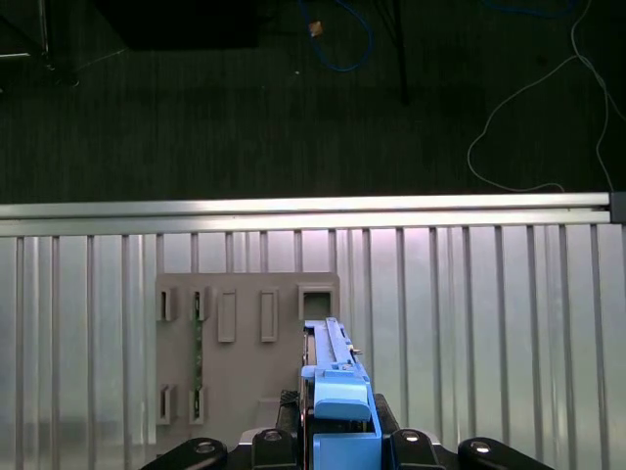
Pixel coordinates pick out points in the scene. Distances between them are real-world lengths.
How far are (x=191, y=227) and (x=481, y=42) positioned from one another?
1297 mm

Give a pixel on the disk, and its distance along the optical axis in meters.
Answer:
(337, 387), 0.118 meters

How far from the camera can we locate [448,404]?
450 millimetres

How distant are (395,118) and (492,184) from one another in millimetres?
391

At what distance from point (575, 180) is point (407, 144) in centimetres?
59.5

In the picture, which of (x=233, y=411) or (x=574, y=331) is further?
(x=574, y=331)

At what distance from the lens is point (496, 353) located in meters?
0.454

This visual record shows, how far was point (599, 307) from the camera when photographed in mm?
463

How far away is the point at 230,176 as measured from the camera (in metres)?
1.252

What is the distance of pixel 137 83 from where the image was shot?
125.2 cm

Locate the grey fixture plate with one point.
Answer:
(235, 352)

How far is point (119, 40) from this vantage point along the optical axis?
1252 millimetres

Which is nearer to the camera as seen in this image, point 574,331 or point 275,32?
point 574,331

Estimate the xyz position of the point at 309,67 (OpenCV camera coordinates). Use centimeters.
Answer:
(-1.3, -57.1, 127.4)

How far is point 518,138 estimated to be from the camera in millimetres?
1298

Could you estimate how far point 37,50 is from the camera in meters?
1.104

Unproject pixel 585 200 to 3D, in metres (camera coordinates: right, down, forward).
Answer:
(0.329, -0.048, 0.463)

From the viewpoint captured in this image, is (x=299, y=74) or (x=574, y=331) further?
(x=299, y=74)

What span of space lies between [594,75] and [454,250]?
51.74 inches
